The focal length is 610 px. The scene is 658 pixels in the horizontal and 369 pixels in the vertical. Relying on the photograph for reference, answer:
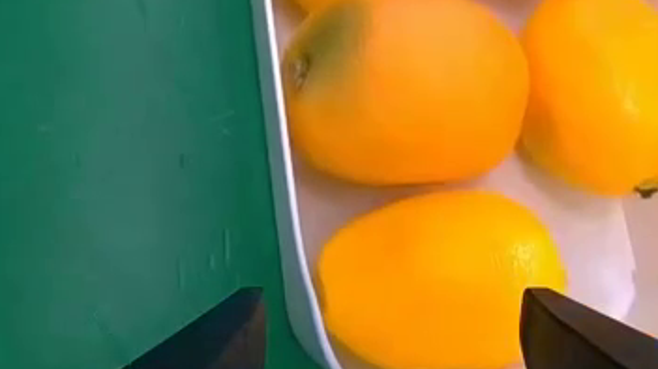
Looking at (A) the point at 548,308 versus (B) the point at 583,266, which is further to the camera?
(B) the point at 583,266

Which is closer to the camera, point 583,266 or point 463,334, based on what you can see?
point 463,334

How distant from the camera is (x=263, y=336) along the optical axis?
0.095 m

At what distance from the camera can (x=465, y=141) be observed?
15.5 cm

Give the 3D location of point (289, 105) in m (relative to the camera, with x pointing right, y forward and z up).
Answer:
(-0.010, 0.155, 0.020)

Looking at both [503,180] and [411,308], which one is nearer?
[411,308]

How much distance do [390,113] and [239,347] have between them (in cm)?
8.2

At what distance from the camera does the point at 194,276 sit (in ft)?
0.601

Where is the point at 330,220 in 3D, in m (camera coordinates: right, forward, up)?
(0.001, 0.187, -0.011)

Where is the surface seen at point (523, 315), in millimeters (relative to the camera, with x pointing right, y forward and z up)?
(37, 112, -25)

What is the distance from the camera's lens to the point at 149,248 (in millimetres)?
183

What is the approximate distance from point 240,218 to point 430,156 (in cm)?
6.7

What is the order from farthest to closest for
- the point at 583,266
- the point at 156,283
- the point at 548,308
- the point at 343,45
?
the point at 583,266
the point at 156,283
the point at 343,45
the point at 548,308

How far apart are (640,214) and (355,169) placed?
0.115 m

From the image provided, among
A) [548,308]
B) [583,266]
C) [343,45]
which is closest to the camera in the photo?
[548,308]

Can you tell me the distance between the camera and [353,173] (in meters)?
0.159

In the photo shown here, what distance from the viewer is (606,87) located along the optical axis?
17.3cm

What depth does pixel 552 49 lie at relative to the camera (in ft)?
0.599

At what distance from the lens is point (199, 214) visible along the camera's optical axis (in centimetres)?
18.9

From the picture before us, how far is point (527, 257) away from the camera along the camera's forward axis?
0.154 meters

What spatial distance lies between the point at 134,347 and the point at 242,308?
0.095 metres

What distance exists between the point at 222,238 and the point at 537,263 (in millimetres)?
93
